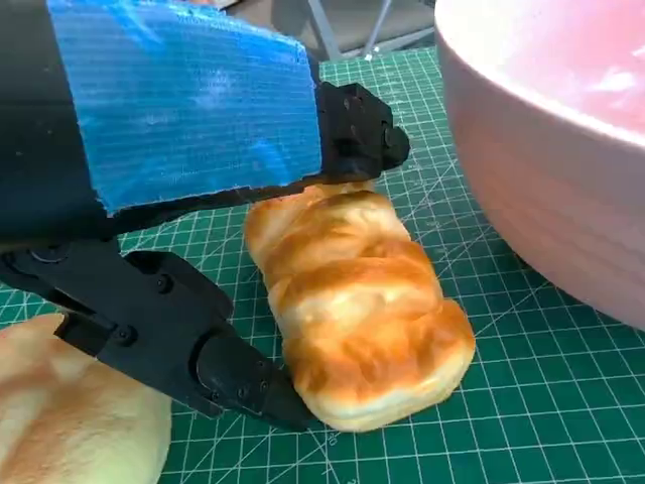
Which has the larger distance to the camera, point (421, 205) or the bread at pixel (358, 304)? point (421, 205)
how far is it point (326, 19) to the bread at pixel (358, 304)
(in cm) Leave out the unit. 111.5
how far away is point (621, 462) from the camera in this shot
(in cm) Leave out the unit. 11.8
